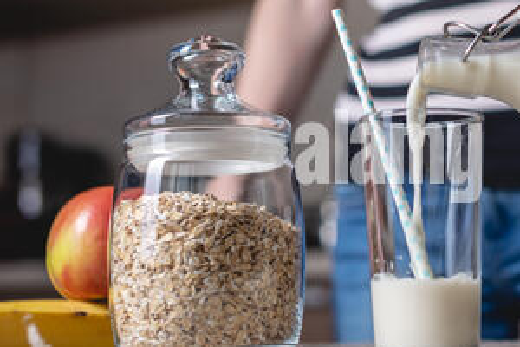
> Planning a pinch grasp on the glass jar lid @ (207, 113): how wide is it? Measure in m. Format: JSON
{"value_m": 0.104}
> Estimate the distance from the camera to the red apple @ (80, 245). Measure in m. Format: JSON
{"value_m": 0.989}
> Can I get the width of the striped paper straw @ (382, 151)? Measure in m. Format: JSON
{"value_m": 0.007}
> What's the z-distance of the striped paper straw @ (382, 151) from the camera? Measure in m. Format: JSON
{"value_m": 0.918}
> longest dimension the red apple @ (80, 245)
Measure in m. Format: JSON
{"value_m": 0.077}
